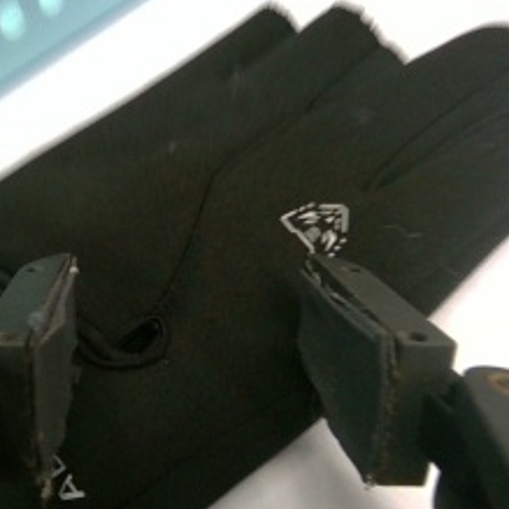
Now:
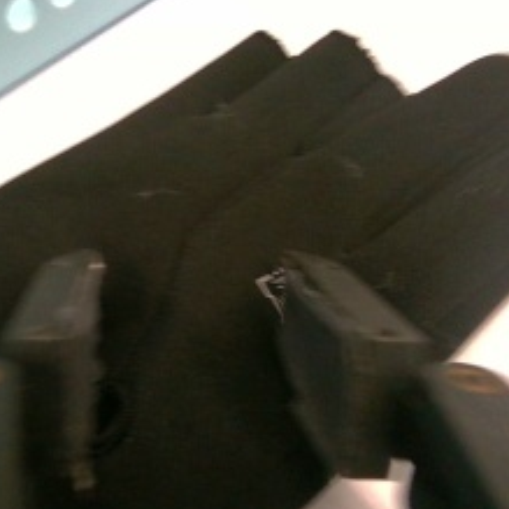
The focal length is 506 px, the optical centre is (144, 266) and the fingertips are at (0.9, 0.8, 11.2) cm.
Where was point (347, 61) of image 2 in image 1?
[350, 32]
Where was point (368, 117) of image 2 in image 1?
[373, 78]
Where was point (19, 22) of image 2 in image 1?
[10, 23]
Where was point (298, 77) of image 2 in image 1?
[306, 45]
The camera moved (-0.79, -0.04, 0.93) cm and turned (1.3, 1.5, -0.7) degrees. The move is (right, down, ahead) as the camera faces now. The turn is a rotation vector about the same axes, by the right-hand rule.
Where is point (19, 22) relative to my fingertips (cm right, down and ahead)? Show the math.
Same point in image 1: (10, 23)
Lens distortion: small
Corrected for the turn = (10, 23) rotated by (-1.3, -1.5, 0.7) degrees = (0, 34)
Disparity in x = 0 − 19 = -19 px
Pixels from centre = 0 − 144 = -144 px
Depth = (focal length × move right − pixels from centre × move ahead) / disparity = (506 × (-0.79) − (-144) × 0.93) / (-19) = (-399.74 − (-133.92)) / (-19) = -265.82 / (-19) = 14.0 cm
Right of the camera = (x − centre x) × depth / focal length = (19 − 144) × 14.0 / 506 = -3.5 cm
Down from the camera = (y − centre y) × depth / focal length = (22 − 266) × 14.0 / 506 = -6.8 cm
Offset = (right, down, depth) − fingertips = (-3.5, -6.8, 14.0) − (0.9, 0.8, 11.2) = (-4.4, -7.6, 2.8) cm
Between the fingers? no
